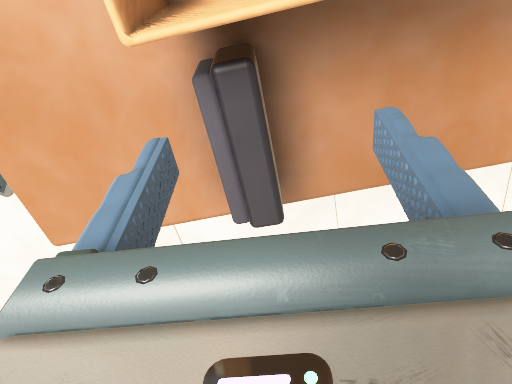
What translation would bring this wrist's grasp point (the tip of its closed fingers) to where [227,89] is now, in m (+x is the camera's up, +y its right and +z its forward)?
(0.045, -0.025, 0.072)

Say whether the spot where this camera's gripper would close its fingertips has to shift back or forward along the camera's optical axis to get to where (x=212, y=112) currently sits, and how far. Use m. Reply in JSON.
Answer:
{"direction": "forward", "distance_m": 0.085}

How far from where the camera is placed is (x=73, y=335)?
2.57 inches

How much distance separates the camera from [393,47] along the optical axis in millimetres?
271

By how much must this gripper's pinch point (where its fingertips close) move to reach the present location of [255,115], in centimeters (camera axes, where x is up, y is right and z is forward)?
(3.0, -0.7, 8.3)

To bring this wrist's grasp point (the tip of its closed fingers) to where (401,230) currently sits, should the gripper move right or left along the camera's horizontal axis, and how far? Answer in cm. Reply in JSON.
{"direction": "right", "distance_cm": 2.3}

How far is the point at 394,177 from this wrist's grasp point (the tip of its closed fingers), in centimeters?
5.6

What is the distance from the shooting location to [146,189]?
0.427ft

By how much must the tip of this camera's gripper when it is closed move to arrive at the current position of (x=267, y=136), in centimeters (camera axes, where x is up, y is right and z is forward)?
(1.8, 0.1, 9.5)

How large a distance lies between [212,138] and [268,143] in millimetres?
41

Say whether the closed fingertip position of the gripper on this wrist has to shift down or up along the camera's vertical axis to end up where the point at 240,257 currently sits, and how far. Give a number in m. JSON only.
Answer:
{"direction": "down", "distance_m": 0.036}

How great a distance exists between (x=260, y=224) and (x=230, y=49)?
0.14m

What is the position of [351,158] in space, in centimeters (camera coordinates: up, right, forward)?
(3.0, 8.7, 32.5)

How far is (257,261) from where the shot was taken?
7.3 cm

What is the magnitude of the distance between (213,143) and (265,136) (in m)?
0.04

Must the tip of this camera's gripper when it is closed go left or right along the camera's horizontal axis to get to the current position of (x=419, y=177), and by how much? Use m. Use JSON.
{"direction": "right", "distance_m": 0.043}

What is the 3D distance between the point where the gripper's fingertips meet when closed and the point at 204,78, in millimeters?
98

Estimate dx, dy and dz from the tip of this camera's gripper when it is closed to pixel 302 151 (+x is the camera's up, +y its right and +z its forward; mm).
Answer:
(14, 35, 158)

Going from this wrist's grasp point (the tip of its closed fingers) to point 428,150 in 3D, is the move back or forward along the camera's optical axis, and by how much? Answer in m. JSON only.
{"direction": "back", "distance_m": 0.044}

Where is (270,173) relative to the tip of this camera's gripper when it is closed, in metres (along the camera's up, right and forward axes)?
(-0.008, 0.004, 0.110)
